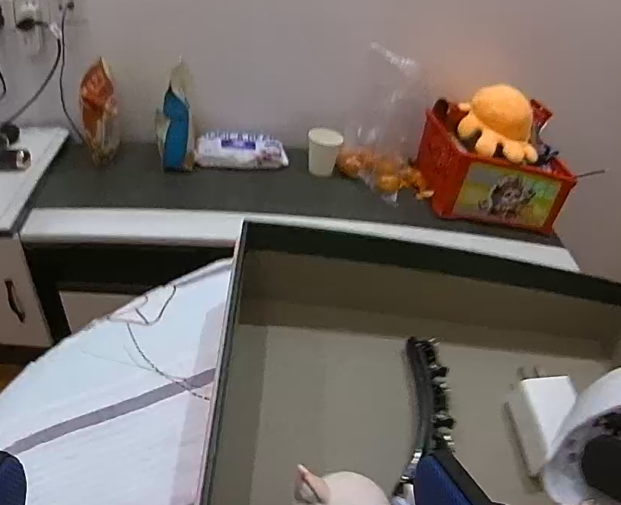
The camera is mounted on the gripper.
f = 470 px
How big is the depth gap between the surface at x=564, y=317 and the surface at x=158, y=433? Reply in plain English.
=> The camera's distance to the surface at x=564, y=317 is greater than its distance to the surface at x=158, y=433 by 8.2 centimetres.
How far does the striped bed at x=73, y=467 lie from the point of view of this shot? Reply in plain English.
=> The z-distance from the camera to the striped bed at x=73, y=467 is 17.6 centimetres.
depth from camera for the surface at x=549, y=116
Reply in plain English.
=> Relative to the camera, the surface at x=549, y=116 sits at a depth of 105.4 centimetres.
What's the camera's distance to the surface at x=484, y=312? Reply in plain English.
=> In this image, the depth of the surface at x=484, y=312 is roughly 27.7 centimetres.
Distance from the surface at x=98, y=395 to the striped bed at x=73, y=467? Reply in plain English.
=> Between the striped bed at x=73, y=467 and the surface at x=98, y=395, the distance is 4.1 centimetres.
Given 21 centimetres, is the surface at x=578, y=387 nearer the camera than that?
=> No
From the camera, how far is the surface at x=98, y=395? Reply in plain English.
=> From the viewpoint of this photo, the surface at x=98, y=395 is 20.7 centimetres away.
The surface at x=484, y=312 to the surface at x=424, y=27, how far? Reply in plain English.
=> Measured point to point, the surface at x=484, y=312 and the surface at x=424, y=27 are 87.2 centimetres apart.
